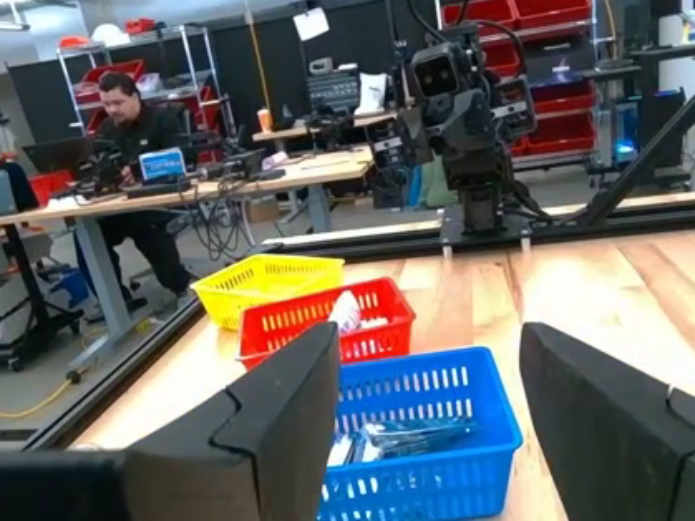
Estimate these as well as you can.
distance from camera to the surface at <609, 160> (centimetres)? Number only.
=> 368
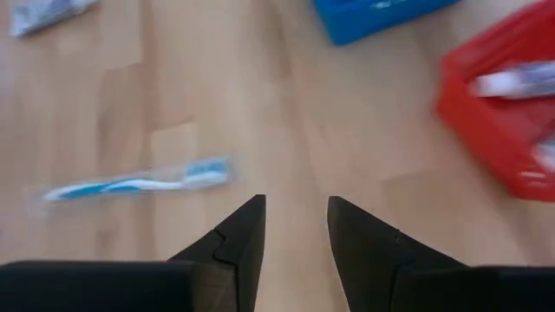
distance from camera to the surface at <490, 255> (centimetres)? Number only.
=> 19
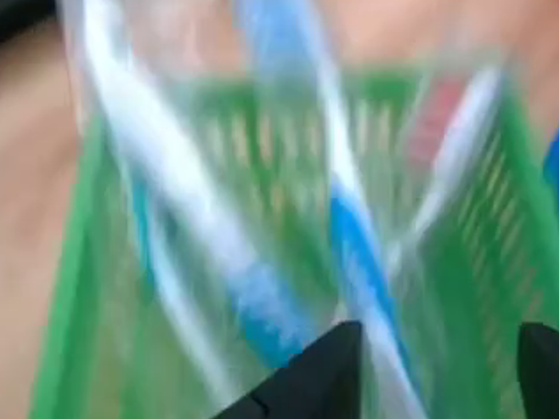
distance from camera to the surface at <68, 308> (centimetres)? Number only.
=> 13
